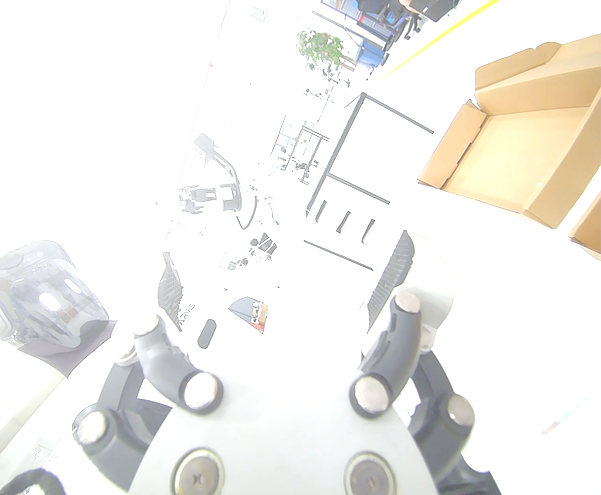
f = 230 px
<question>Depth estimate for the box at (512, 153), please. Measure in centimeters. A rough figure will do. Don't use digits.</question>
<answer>Forty-one centimetres.</answer>
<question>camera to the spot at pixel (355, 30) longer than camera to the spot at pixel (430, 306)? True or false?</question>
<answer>True.</answer>
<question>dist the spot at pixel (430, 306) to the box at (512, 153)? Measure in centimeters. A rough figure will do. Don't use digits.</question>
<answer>Fifty-five centimetres.</answer>
